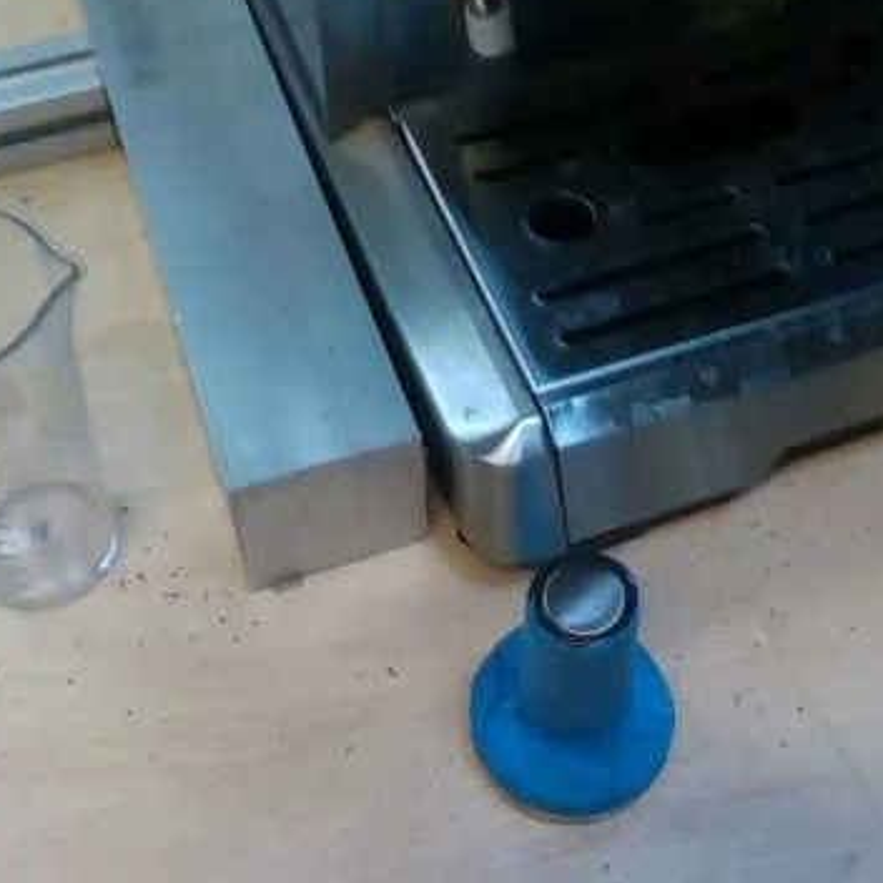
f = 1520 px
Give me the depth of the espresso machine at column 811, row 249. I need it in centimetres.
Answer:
It's about 40.4 centimetres away.
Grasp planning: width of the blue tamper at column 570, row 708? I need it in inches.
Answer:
My estimate is 1.9 inches.
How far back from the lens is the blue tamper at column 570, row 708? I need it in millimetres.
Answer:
The depth is 344 millimetres.
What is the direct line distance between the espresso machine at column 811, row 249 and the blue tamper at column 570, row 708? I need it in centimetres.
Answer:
My estimate is 14.1 centimetres.
